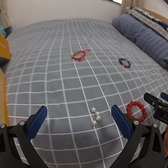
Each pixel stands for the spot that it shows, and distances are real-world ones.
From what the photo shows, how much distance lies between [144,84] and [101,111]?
0.750 feet

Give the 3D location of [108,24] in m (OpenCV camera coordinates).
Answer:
(0.352, -0.823, 0.826)

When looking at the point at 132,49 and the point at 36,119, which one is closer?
the point at 36,119

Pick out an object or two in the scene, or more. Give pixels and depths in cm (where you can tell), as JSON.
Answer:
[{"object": "multicoloured bead bracelet", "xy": [124, 63]}, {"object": "grey checked bedspread", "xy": [66, 77], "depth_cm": 22.8}, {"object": "blue striped pillow", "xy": [146, 38]}, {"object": "red cord bracelet", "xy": [79, 55]}]

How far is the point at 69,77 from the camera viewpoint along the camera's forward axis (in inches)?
9.04

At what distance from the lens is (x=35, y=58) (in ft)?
0.918

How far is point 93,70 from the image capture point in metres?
0.257

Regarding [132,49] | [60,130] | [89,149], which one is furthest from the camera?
[132,49]

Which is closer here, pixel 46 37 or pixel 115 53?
pixel 115 53

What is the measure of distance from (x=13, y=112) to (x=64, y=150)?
162mm

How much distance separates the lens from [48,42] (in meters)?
0.401

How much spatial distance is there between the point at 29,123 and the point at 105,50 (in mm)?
414

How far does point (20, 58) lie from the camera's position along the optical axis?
0.280 m

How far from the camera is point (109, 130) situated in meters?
0.148

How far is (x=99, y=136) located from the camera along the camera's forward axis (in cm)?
13.9

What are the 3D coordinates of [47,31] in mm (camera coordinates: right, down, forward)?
(-336, -501, 570)

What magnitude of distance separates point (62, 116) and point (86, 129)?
6.2cm

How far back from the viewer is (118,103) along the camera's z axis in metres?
0.195
